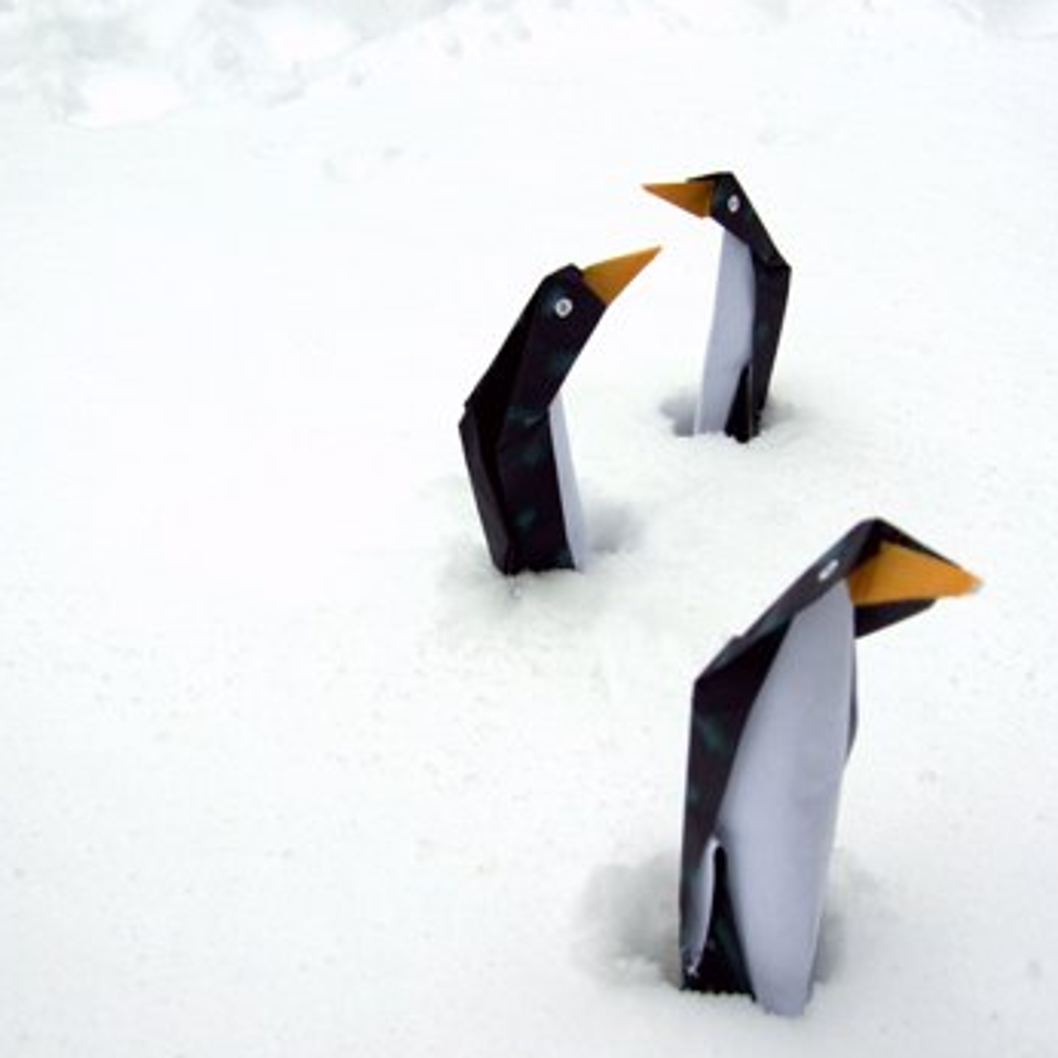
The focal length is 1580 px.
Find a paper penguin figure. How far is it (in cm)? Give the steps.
Location: (784, 759)
Opposite edges: (710, 986), (869, 521)
Span in pixels = sqrt((869 - 710)^2 + (986 - 521)^2) = 491 px
Real span ≈ 11.0 cm
Distance from the camera = focal length * real span / span in pixels = 1580 * 11.0 / 491 = 35.4 cm
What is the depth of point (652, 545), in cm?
51.2
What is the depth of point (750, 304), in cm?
51.9
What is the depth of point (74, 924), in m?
0.410
